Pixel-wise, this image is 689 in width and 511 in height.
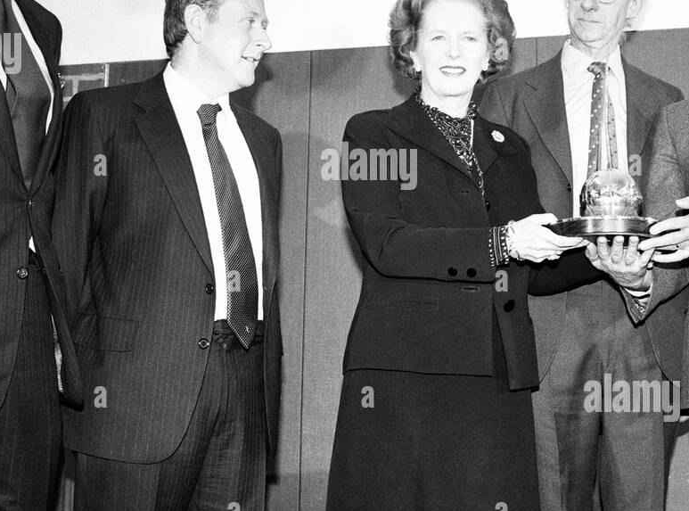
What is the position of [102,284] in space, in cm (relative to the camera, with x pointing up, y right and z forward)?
(-7, -56, 252)

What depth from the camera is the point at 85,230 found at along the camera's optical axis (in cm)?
252

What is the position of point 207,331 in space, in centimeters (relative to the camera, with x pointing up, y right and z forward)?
(-17, -31, 244)

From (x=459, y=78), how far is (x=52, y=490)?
1331 mm

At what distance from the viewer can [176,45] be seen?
8.98 feet

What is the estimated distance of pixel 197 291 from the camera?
8.08 ft

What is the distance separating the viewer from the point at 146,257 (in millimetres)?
2498

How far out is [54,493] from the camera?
8.31 ft

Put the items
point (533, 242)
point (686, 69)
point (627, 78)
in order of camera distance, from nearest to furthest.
1. point (533, 242)
2. point (627, 78)
3. point (686, 69)

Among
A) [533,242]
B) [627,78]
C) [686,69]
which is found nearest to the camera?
[533,242]

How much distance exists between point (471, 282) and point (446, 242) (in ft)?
0.39

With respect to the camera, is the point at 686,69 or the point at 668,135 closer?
the point at 668,135

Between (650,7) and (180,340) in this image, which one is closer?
(180,340)

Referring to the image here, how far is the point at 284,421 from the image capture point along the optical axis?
11.8ft

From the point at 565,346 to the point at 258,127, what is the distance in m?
0.94

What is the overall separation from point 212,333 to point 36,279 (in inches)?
15.8

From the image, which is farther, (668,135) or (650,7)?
(650,7)

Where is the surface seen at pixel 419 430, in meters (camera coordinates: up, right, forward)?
(-0.39, 0.17, 2.42)

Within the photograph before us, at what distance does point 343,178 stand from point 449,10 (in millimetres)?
492

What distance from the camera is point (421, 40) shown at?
104 inches

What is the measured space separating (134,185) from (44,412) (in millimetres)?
556

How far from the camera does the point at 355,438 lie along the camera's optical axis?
8.04ft

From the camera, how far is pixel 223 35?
8.85 feet
